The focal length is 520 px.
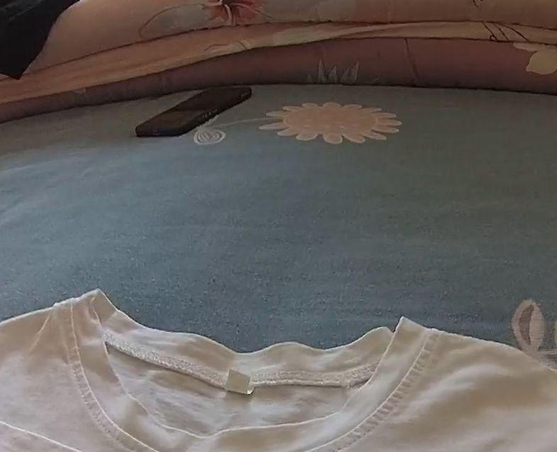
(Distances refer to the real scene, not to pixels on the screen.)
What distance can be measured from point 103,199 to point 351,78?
42.2 cm

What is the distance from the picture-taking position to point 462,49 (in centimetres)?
68.4

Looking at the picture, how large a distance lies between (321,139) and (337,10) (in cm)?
28.0

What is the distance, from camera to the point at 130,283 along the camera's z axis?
1.065 ft

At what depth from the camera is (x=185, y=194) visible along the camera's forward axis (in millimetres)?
432

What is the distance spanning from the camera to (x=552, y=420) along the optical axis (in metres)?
0.195

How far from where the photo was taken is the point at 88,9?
744 mm

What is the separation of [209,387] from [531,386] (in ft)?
0.495

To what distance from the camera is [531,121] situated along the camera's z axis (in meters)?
0.563

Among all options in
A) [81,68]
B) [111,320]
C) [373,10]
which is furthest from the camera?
[81,68]

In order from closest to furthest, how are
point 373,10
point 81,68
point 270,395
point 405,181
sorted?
point 270,395, point 405,181, point 373,10, point 81,68

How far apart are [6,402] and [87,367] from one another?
0.049 metres

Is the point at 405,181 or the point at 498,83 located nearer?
the point at 405,181

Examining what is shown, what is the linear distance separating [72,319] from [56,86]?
63.7 cm

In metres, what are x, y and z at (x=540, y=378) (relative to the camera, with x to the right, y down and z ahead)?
(0.121, 0.066, 0.216)

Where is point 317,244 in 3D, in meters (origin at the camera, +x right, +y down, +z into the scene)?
(0.025, 0.012, 0.344)

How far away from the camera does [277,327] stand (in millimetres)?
275

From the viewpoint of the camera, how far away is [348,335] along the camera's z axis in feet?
0.866

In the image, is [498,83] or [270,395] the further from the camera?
[498,83]

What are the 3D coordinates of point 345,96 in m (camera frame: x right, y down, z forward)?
(0.082, -0.168, 0.661)

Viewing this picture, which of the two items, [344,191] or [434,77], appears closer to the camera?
[344,191]

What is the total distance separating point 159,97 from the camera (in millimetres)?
770

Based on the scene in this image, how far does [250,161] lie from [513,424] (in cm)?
34.2
